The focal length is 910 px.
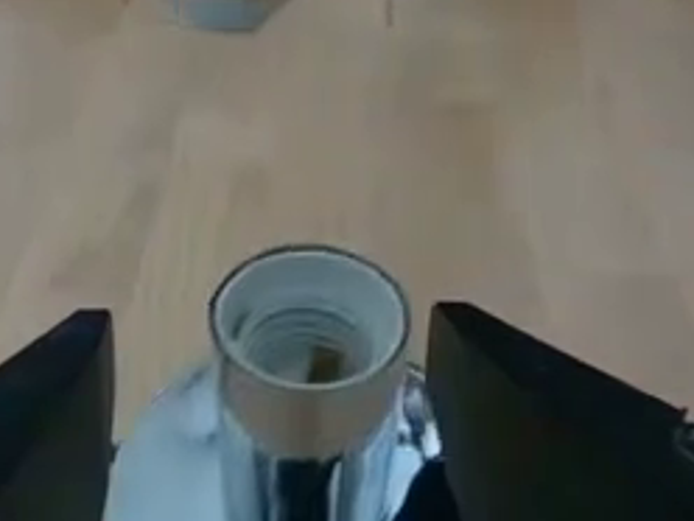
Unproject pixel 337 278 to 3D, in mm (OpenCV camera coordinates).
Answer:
(-3, 4, 187)

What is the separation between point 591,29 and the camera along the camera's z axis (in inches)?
16.64

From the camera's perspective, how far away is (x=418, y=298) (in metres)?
0.296

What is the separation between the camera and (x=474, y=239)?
12.47 inches

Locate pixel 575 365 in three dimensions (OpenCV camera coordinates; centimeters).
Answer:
(2.2, 1.0, 9.5)

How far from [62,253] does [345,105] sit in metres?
0.136

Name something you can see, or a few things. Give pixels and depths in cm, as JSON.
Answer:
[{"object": "socket", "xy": [312, 438], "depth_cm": 18.3}]

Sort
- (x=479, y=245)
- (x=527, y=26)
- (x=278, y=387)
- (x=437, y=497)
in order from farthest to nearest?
(x=527, y=26) → (x=479, y=245) → (x=437, y=497) → (x=278, y=387)

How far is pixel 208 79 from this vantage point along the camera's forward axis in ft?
1.272

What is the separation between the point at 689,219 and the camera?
32.7 centimetres

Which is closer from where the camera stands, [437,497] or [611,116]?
[437,497]

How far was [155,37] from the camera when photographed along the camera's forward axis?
1.361 ft

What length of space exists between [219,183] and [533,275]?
4.51 inches

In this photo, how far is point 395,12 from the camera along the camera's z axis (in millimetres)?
434

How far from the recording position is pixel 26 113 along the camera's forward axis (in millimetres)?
367

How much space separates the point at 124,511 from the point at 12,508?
0.570 feet

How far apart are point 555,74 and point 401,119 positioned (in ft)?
0.240

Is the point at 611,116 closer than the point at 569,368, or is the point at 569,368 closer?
the point at 569,368
